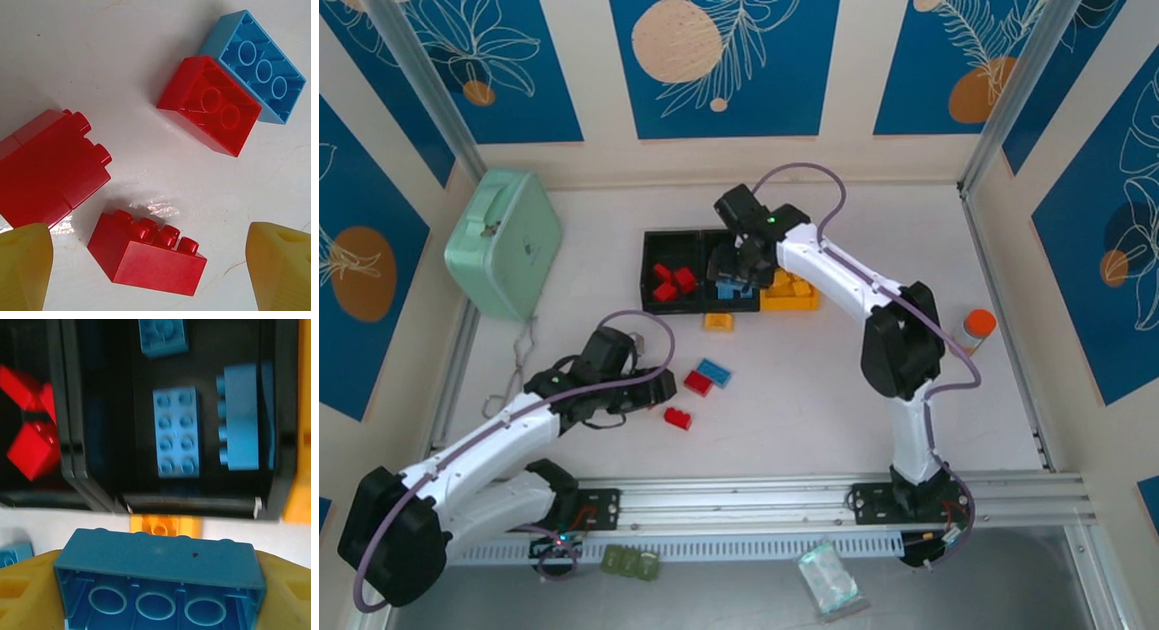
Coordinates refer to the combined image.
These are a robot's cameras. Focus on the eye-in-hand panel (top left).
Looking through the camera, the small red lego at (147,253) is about 0.136 m away.
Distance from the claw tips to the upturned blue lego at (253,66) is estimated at 0.116 m.
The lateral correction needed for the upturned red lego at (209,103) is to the right.
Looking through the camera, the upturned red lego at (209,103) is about 0.158 m away.
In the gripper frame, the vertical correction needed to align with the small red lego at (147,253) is 0.039 m down.
